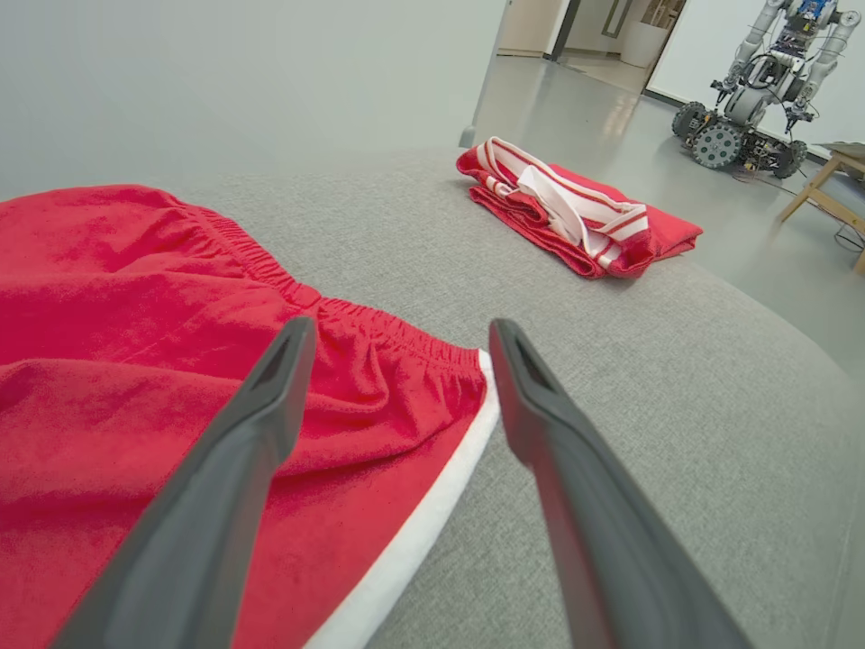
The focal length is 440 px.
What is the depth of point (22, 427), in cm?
11.9
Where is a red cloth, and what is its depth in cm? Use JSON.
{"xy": [44, 327], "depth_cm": 15.8}
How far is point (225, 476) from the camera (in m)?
0.068
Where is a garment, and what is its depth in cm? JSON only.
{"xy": [605, 233], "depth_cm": 33.9}
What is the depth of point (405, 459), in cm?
16.3
